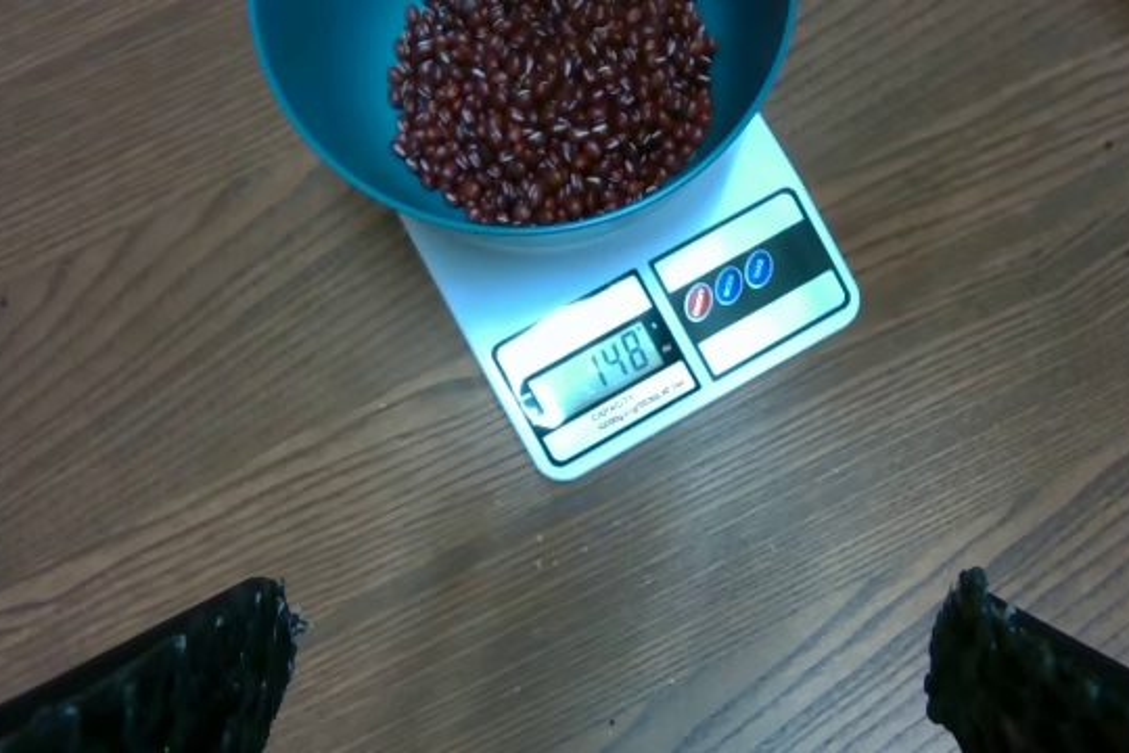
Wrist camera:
**Of left or right, which half of the picture lacks the part of the blue bowl at (320, 38)?
(A) right (B) left**
(A) right

**If this image were split down the middle into two tiles, which tile would hold the part of the blue bowl at (320, 38), left or right?
(A) right (B) left**
(B) left

